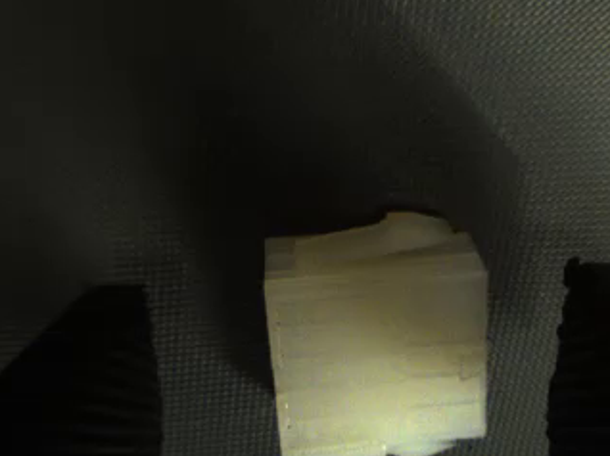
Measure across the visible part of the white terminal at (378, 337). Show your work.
Real size ≈ 2.4 cm
Edges: (268, 349), (488, 327)
Size in the image = sqrt((488 - 268)^2 + (349 - 327)^2) = 221 px
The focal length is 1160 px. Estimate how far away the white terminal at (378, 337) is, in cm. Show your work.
Distance = focal length * real size / size in the image = 1160 * 2.4 / 221 = 12.6 cm
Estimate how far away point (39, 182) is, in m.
0.141
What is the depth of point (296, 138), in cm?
14.2
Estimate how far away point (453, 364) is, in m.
0.129
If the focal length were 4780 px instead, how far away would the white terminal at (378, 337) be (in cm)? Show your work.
Distance = focal length * real size / size in the image = 4780 * 2.4 / 221 = 51.9 cm
